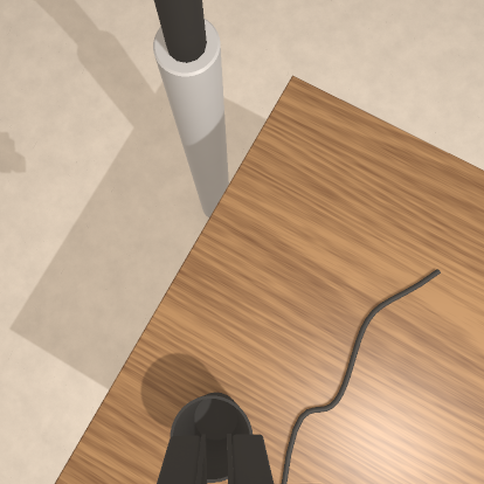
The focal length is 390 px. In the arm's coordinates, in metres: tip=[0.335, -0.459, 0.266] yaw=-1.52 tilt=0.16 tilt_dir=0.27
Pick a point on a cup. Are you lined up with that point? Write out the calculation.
Cup: at (215, 428)
Where the gripper would land: (231, 364)
Offset right in the image ≈ -0.020 m
Offset up in the image ≈ -0.075 m
Image right, in the arm's axes = (cos(yaw), sin(yaw)) = (cos(-1.52), sin(-1.52)) = (0.051, -0.999)
Image up, in the arm's axes = (-sin(yaw), cos(yaw)) = (0.999, 0.051)
Move = offset right * image right + offset up * image up = -0.020 * (0.051, -0.999) + (-0.075) * (0.999, 0.051) = (-0.076, 0.016) m
Goal = tip + move = (0.335, -0.459) + (-0.076, 0.016) = (0.259, -0.443) m
Distance to move = sqrt((-0.076)^2 + 0.016^2) = 0.078 m
Lined up (within 0.02 m)? 0.078 >= 0.02, so no
